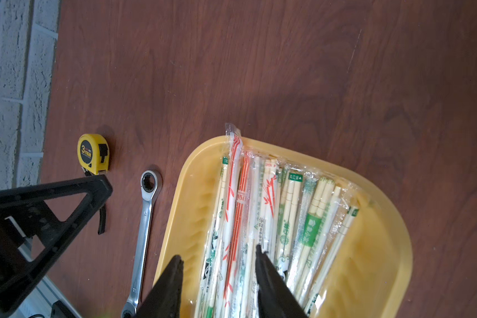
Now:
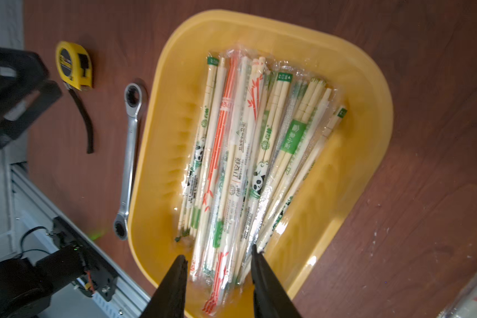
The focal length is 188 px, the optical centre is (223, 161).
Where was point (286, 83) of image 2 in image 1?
[298, 183]
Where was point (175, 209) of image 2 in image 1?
[191, 302]
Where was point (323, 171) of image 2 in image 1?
[345, 265]
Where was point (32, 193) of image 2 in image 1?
hidden
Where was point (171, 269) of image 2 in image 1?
on the gripper
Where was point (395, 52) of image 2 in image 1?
[393, 156]
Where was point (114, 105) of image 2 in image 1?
[128, 187]
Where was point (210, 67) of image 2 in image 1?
[226, 166]
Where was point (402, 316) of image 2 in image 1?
out of view
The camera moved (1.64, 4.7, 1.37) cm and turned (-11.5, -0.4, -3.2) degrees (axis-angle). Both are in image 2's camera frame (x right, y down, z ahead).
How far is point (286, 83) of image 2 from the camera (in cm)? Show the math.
Match in image 1: (298, 183)
Lens distortion: small, but non-square pixels can throw off triangulation
Depth ≈ 15.5 cm
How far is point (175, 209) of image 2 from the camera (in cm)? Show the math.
Match in image 1: (191, 302)
Lens distortion: small, but non-square pixels can throw off triangulation
Depth ≈ 24.1 cm
